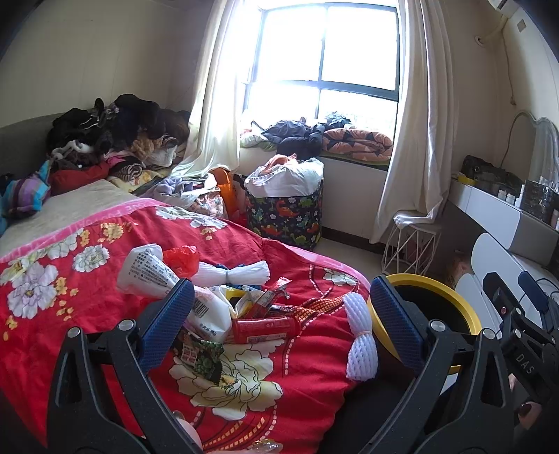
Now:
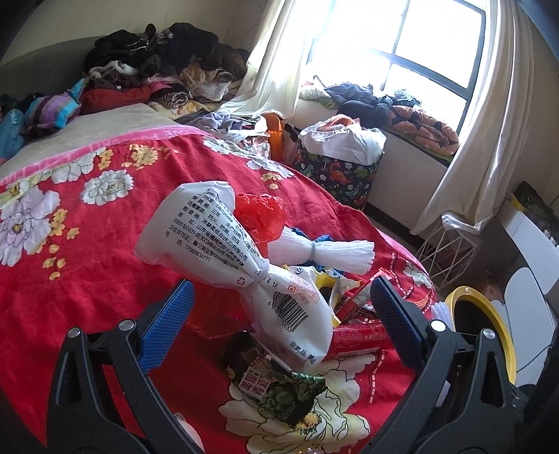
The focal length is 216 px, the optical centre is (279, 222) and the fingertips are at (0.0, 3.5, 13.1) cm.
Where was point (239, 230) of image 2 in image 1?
[163, 267]
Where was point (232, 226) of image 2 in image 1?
[159, 265]
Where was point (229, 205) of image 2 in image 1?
[158, 256]
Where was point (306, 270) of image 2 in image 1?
[218, 287]
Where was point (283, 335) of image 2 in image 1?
[195, 320]
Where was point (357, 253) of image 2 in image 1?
[253, 270]
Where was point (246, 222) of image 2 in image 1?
[174, 264]
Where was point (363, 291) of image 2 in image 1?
[264, 295]
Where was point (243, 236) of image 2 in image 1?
[166, 270]
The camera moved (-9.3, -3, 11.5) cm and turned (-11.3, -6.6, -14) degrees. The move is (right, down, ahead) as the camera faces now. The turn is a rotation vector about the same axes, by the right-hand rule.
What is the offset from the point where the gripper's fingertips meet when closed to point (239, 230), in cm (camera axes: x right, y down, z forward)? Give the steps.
Match in image 1: (163, 267)
Lens distortion: too large to triangulate
Depth by eye ≈ 14.0 cm
Right of the camera = (x - centre x) * depth / focal length = (239 - 279) * 14.0 / 216 = -2.6 cm
Down from the camera = (y - centre y) * depth / focal length = (230 - 222) * 14.0 / 216 = 0.5 cm
Offset = (right, down, depth) - fingertips = (-2.6, 0.5, 14.0) - (0.0, 3.5, 13.1) = (-2.6, -3.0, 0.9) cm
If I closed now, would that point be between the fingertips? no
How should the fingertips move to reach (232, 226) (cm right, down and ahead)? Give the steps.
Match in image 1: (159, 265)
Lens distortion: too large to triangulate
Depth by eye ≈ 13.6 cm
Right of the camera = (x - centre x) * depth / focal length = (232 - 279) * 13.6 / 216 = -3.0 cm
Down from the camera = (y - centre y) * depth / focal length = (226 - 222) * 13.6 / 216 = 0.3 cm
Offset = (right, down, depth) - fingertips = (-3.0, 0.3, 13.6) - (0.0, 3.5, 13.1) = (-3.0, -3.2, 0.5) cm
If I closed now, would that point be between the fingertips? no
